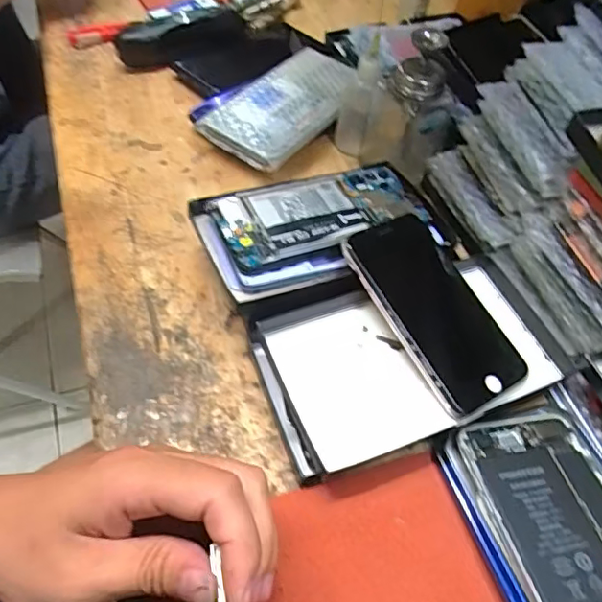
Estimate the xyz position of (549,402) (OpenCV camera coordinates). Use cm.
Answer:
(15.9, 6.5, 34.4)

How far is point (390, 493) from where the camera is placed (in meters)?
0.310

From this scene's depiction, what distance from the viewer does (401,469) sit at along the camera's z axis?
320 millimetres

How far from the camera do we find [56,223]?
117.5 cm

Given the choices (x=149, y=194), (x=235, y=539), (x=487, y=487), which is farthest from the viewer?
(x=149, y=194)

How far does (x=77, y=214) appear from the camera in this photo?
417 mm

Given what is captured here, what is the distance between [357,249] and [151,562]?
0.218m

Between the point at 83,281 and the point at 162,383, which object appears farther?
the point at 83,281

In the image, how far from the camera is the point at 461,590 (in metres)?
0.282

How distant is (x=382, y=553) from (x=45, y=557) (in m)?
0.168

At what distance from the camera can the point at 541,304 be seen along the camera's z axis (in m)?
0.374

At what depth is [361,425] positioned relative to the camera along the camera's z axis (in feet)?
1.109

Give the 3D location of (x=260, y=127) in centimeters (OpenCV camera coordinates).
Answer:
(-3.4, -14.6, 45.4)

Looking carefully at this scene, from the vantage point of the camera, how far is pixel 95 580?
0.708ft

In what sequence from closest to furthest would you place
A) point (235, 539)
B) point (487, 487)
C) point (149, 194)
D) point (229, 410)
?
point (235, 539) < point (487, 487) < point (229, 410) < point (149, 194)

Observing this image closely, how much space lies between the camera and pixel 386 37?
52.4 centimetres

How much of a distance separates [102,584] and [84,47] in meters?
0.518

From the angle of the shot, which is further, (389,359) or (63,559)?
(389,359)

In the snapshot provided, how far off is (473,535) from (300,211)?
0.756 feet

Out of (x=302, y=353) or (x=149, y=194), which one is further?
(x=149, y=194)

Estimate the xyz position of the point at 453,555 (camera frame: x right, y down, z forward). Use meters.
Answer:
(0.083, 0.138, 0.292)

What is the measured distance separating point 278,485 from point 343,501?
3.9 centimetres

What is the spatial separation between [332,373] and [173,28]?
0.391m
